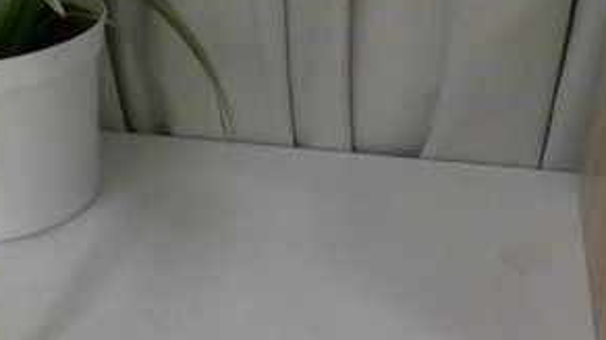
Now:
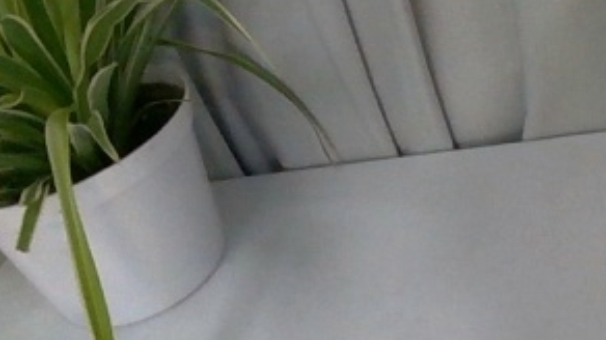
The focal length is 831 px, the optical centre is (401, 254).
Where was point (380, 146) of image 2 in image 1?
[279, 132]
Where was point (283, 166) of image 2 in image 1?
[171, 132]
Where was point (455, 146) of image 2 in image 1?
[353, 149]
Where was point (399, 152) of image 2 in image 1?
[296, 143]
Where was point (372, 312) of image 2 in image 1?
[252, 278]
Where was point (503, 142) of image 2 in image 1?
[401, 155]
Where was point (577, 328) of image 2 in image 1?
[460, 326]
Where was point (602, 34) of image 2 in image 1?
[522, 68]
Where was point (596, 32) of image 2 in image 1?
[517, 64]
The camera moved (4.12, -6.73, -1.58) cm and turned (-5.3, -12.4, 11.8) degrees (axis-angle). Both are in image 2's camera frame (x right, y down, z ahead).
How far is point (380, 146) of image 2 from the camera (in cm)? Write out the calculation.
Same point in image 1: (279, 132)
Lens distortion: small
Without the rotation = (279, 132) rotated by (5.3, 12.4, -11.8) degrees = (428, 64)
Parallax in y = 64 - 146 = -82 px
Pixels from centre = 64 - 254 = -190 px
Depth = (focal length · move down - pixels from centre · move ahead) / parallax = (831 · (-6.73) - (-190) · (-1.58)) / (-82) = (-5592.63 - 300.2) / (-82) = -5892.83 / (-82) = 71.9 cm
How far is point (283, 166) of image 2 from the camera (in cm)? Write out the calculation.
Same point in image 1: (171, 132)
Lens distortion: small
Without the rotation = (171, 132) rotated by (5.3, 12.4, -11.8) degrees = (326, 89)
Parallax in y = 89 - 166 = -77 px
Pixels from centre = 89 - 254 = -165 px
Depth = (focal length · move down - pixels from centre · move ahead) / parallax = (831 · (-6.73) - (-165) · (-1.58)) / (-77) = (-5592.63 - 260.7) / (-77) = -5853.33 / (-77) = 76.0 cm
